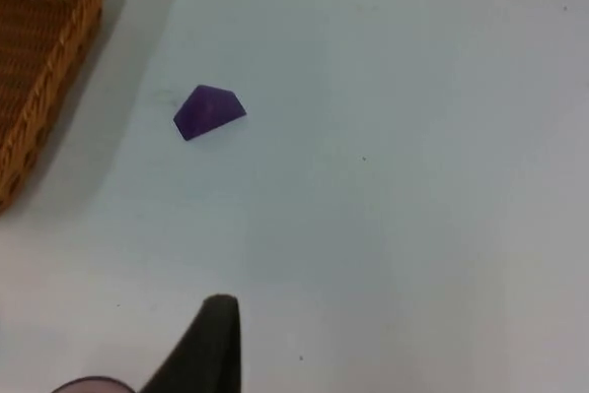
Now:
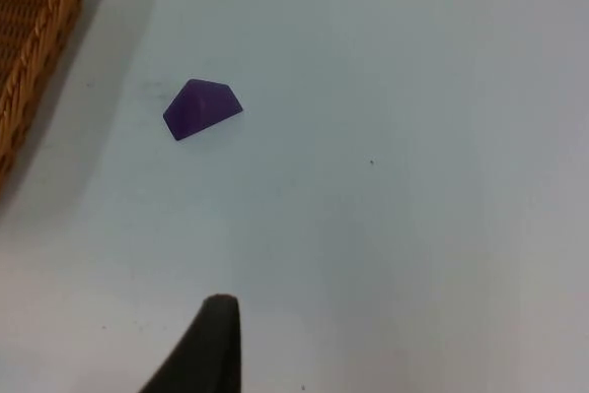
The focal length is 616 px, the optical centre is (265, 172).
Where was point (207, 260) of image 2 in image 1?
[213, 246]
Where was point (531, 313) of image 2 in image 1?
[510, 292]
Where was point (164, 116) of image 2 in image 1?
[174, 119]
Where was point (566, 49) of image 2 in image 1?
[542, 60]
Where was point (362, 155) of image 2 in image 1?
[355, 154]
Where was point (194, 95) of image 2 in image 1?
[201, 100]
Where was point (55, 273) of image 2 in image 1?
[73, 258]
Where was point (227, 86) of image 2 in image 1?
[232, 93]
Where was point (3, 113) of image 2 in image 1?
[31, 112]
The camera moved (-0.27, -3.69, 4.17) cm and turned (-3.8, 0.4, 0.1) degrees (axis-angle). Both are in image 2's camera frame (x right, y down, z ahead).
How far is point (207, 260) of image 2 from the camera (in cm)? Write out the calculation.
Match in image 1: (213, 246)
Lens distortion: small
Corrected for the turn = (213, 246) rotated by (3.8, -0.4, -0.1) degrees = (209, 205)
Parallax in y = 205 - 260 = -55 px
Pixels from centre = 205 - 172 = 33 px
Depth = (focal length · move down - pixels from centre · move ahead) / parallax = (616 · (-3.69) - 33 · 4.17) / (-55) = (-2273.04 - 137.61) / (-55) = -2410.65 / (-55) = 43.8 cm
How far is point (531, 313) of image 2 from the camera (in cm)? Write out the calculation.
Match in image 1: (510, 292)
Lens distortion: small
Corrected for the turn = (510, 292) rotated by (3.8, -0.4, -0.1) degrees = (503, 249)
Parallax in y = 249 - 313 = -64 px
Pixels from centre = 249 - 172 = 77 px
Depth = (focal length · move down - pixels from centre · move ahead) / parallax = (616 · (-3.69) - 77 · 4.17) / (-64) = (-2273.04 - 321.09) / (-64) = -2594.13 / (-64) = 40.5 cm
